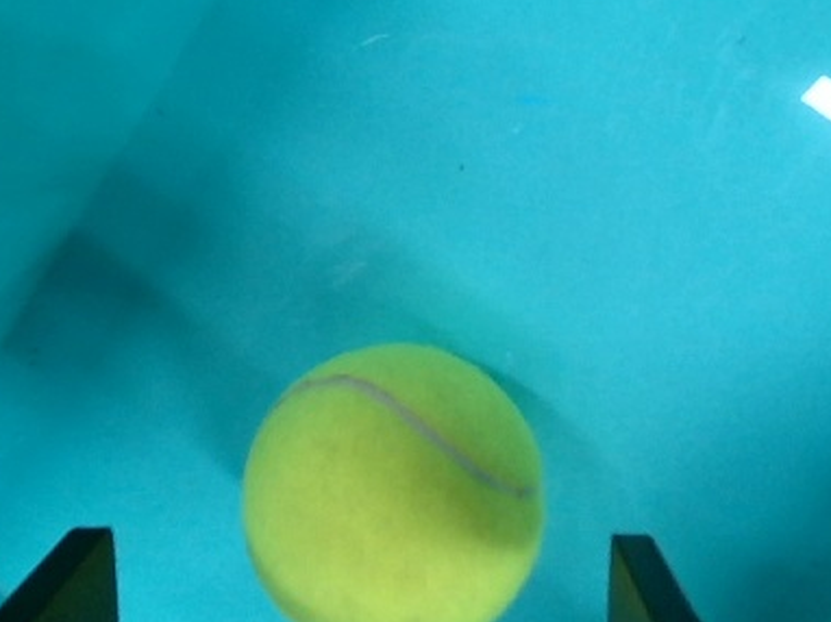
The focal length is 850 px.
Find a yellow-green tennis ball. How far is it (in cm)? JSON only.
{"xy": [392, 470], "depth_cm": 15.4}
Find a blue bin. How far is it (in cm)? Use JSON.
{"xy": [645, 68], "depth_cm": 18.7}
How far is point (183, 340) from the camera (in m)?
0.21
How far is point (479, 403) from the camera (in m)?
0.17
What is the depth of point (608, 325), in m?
0.20
